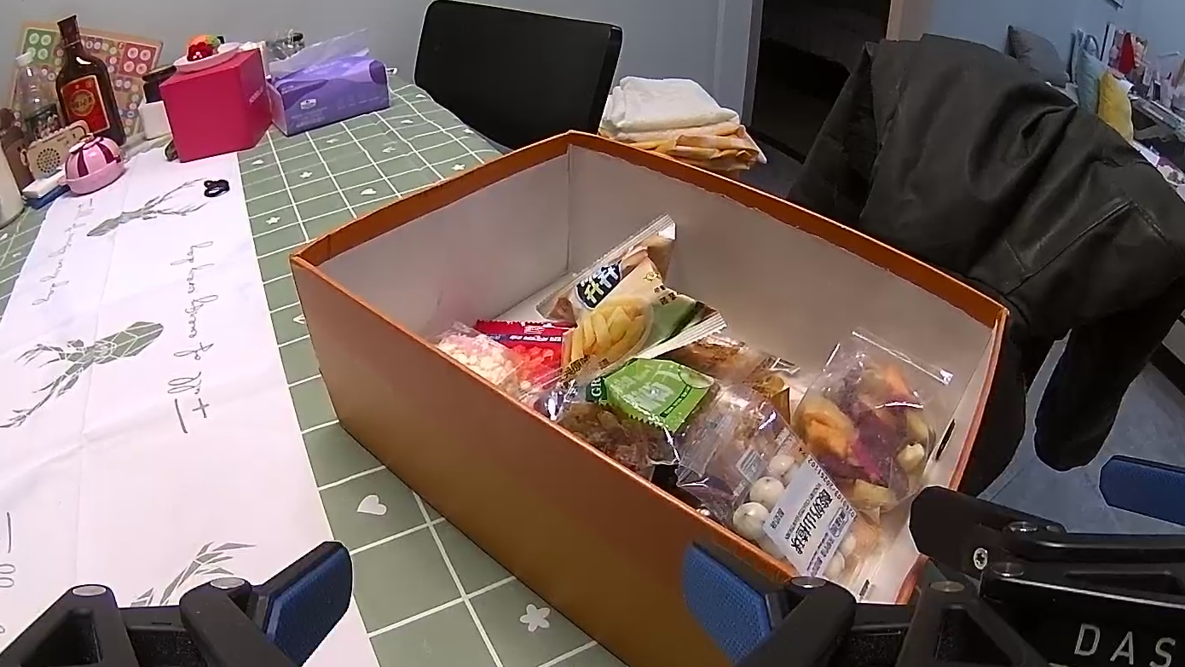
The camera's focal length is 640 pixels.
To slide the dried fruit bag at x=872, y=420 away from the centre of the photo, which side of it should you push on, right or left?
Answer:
left
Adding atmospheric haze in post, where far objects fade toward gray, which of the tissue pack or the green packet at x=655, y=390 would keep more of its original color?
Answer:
the green packet
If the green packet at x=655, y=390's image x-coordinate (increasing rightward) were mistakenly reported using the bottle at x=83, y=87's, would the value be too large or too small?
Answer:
too small
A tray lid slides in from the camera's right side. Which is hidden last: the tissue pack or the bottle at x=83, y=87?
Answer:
the bottle
